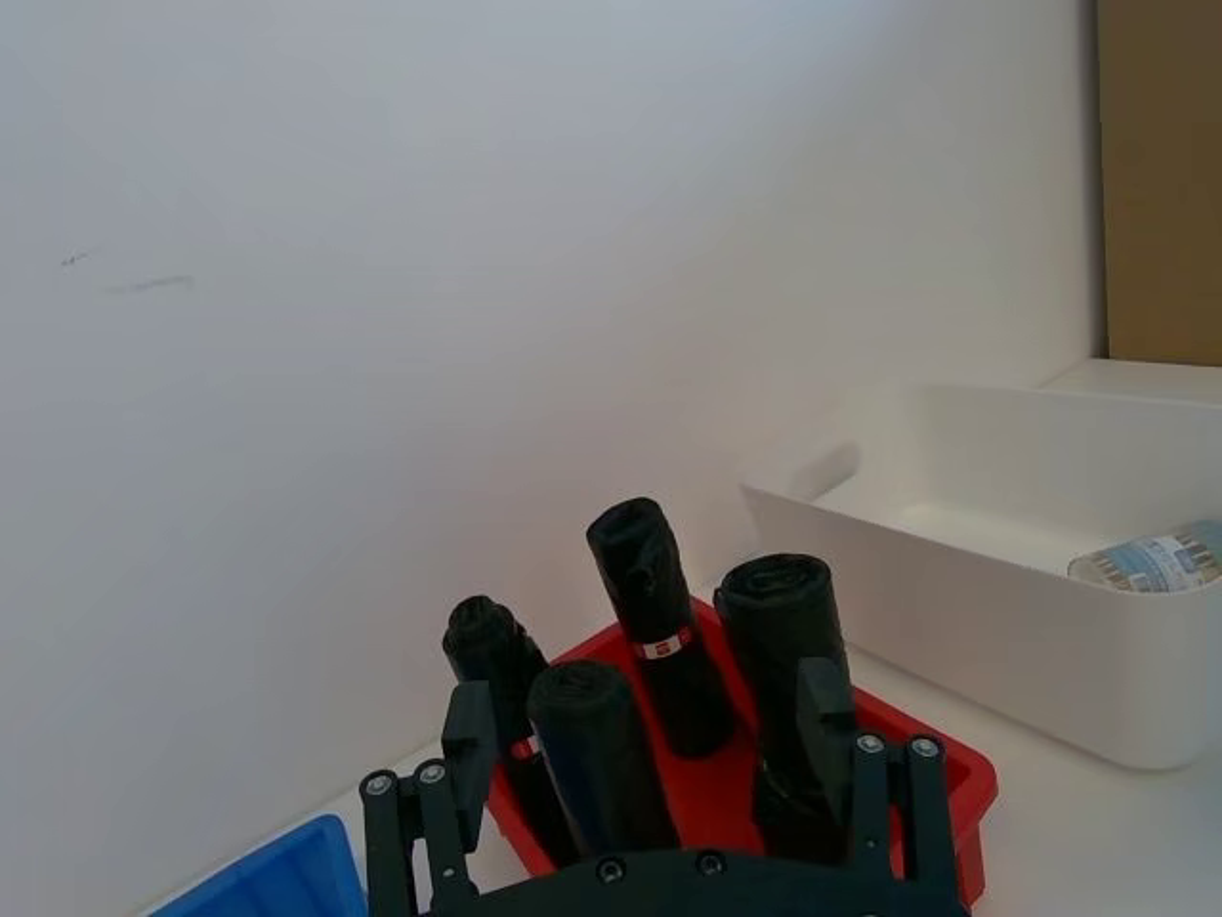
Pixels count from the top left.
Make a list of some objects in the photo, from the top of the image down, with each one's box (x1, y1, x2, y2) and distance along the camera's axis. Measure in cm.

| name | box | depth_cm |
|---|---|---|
| brown cardboard box | [1098, 0, 1222, 365] | 69.9 |
| white plastic bin | [745, 386, 1222, 768] | 60.2 |
| black trash bag roll | [586, 499, 735, 758] | 39.4 |
| clear container with label | [1067, 520, 1222, 594] | 42.7 |
| black trash bag roll | [714, 554, 850, 862] | 30.7 |
| black trash bag roll | [443, 596, 579, 867] | 35.5 |
| red plastic bin | [489, 602, 999, 906] | 42.4 |
| black trash bag roll | [527, 661, 678, 858] | 27.4 |

